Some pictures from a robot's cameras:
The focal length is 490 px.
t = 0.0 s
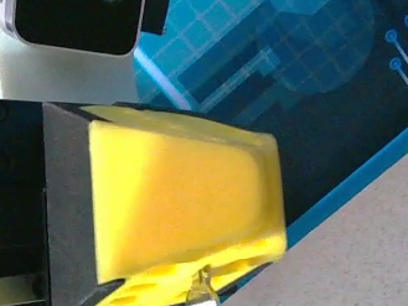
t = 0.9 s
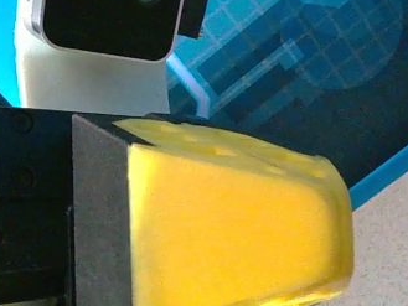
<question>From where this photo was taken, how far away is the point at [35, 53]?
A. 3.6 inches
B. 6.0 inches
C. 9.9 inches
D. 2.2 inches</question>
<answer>B</answer>
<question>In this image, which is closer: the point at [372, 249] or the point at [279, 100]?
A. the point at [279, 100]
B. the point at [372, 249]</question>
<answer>B</answer>
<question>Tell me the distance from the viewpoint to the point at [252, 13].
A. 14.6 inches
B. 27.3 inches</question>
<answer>B</answer>
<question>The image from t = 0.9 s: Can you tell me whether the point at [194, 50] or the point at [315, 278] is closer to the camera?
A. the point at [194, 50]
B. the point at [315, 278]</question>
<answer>B</answer>
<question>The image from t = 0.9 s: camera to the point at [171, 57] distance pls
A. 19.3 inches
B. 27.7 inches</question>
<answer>B</answer>
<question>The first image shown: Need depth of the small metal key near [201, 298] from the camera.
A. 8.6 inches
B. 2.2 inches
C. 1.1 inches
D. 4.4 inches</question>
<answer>D</answer>
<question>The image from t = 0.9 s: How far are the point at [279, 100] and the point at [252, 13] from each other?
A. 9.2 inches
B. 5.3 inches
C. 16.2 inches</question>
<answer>B</answer>
